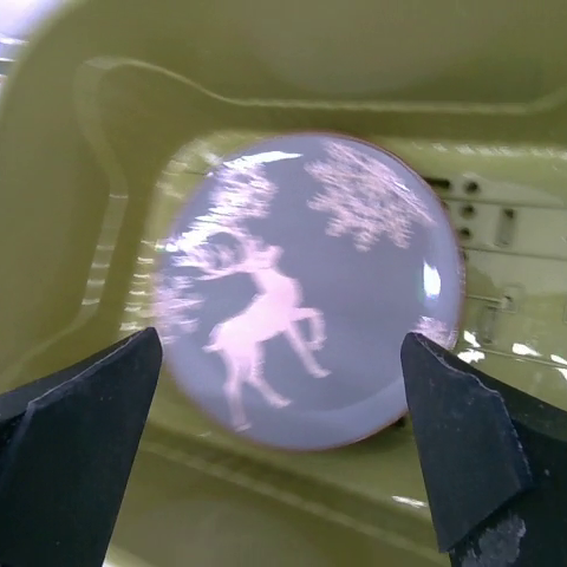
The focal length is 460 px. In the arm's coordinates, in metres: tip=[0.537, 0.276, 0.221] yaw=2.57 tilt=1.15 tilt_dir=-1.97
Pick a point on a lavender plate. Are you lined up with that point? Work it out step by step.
Lavender plate: pixel (311, 251)
Where the gripper would land, going straight down: (373, 368)
Offset right in the picture ~ -0.037 m
Offset up in the picture ~ 0.076 m
Picture right, in the arm's axes = (cos(yaw), sin(yaw)) = (cos(2.57), sin(2.57)) = (-0.841, 0.541)
Picture up, in the arm's axes = (-sin(yaw), cos(yaw)) = (-0.541, -0.841)
Move = offset right * picture right + offset up * picture up = -0.037 * (-0.841, 0.541) + 0.076 * (-0.541, -0.841) = (-0.010, -0.084) m
Target = tip + move = (0.537, 0.276) + (-0.010, -0.084) = (0.527, 0.192) m
Length of the move = sqrt((-0.010)**2 + (-0.084)**2) = 0.085 m
Lined up (within 0.02 m)? 0.085 >= 0.02, so no
